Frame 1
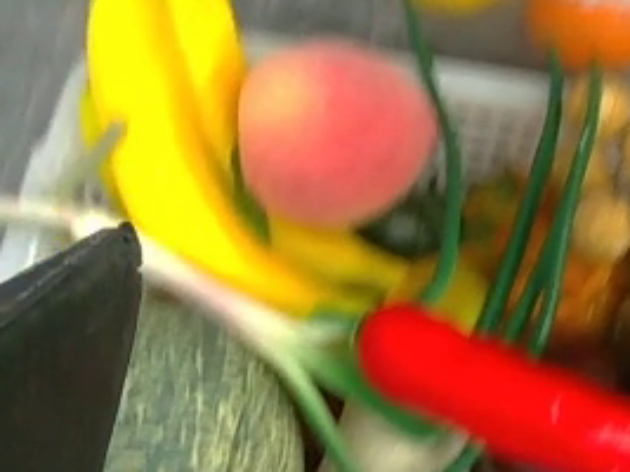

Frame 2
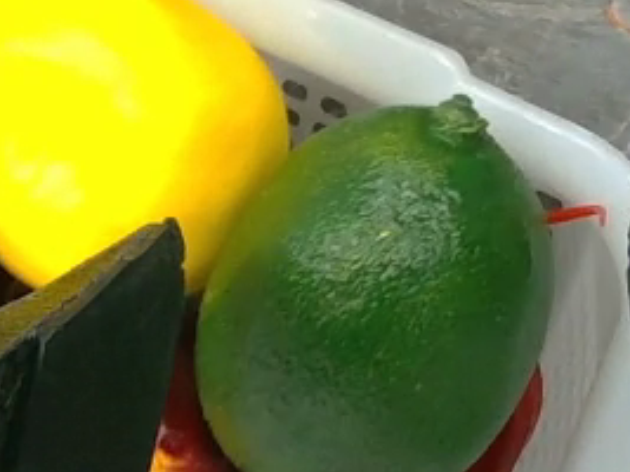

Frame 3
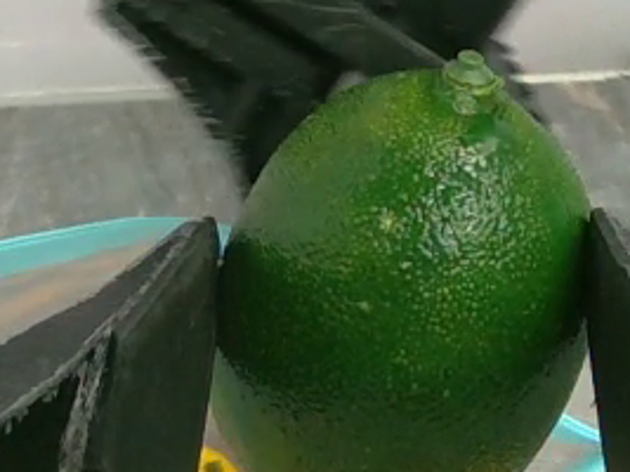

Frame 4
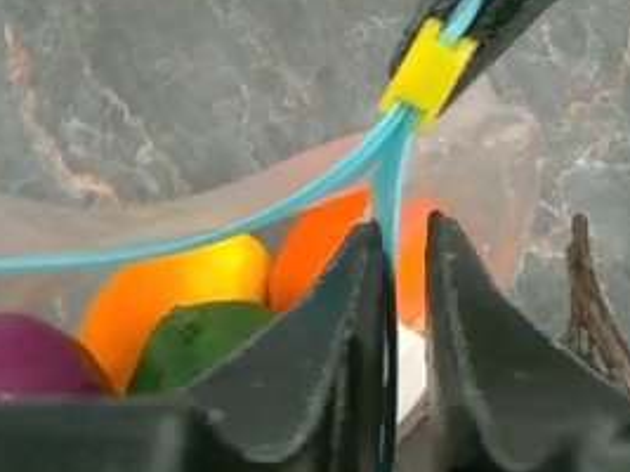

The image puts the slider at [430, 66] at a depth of 12.7 cm.
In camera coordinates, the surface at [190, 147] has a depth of 42.9 cm.
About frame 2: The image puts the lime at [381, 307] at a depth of 15.6 cm.
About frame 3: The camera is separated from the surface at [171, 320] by 12.1 cm.
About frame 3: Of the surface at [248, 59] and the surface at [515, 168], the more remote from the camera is the surface at [248, 59].
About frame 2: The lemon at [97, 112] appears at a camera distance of 17.9 cm.
